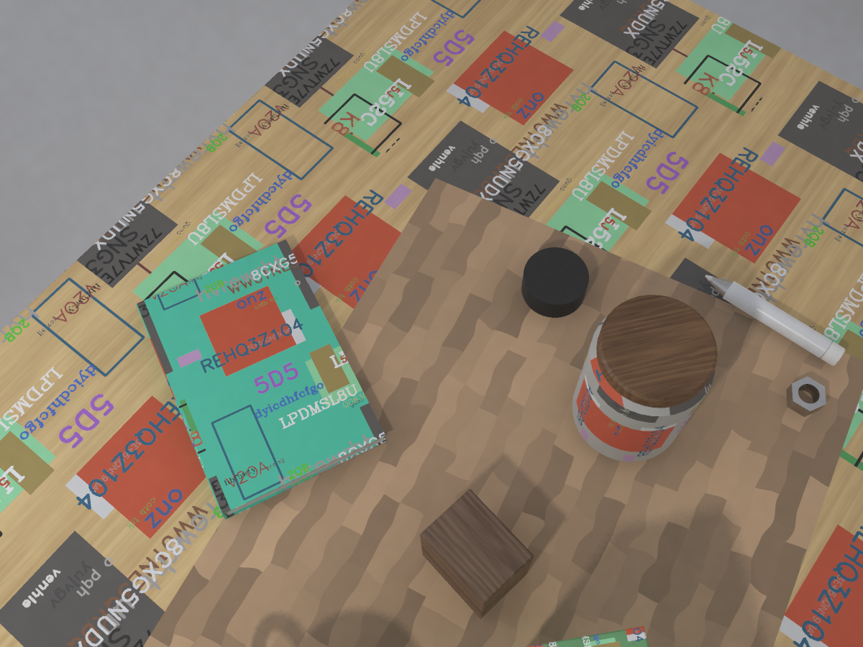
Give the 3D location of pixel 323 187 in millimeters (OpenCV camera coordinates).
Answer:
(-97, -123, 831)

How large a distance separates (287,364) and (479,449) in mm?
169

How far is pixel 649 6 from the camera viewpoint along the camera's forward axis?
918 mm

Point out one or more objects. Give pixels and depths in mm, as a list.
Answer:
- cap [554,282]: 757 mm
- book [259,378]: 735 mm

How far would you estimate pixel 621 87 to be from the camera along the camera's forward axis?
2.870 feet

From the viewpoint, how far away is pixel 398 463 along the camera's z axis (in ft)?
2.356

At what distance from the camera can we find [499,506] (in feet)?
2.303

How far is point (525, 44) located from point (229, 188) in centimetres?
32.1

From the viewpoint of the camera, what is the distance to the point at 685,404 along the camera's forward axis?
2.020 feet

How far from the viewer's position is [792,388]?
72.5 cm

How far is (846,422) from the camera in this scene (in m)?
0.726

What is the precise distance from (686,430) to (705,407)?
0.087 feet

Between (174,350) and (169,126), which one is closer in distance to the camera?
(174,350)

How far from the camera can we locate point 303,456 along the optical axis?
706mm

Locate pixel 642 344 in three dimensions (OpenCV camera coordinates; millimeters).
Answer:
(142, 14, 617)

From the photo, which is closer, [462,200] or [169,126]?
[462,200]

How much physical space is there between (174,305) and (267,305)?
0.078m

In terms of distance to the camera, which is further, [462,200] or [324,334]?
[462,200]
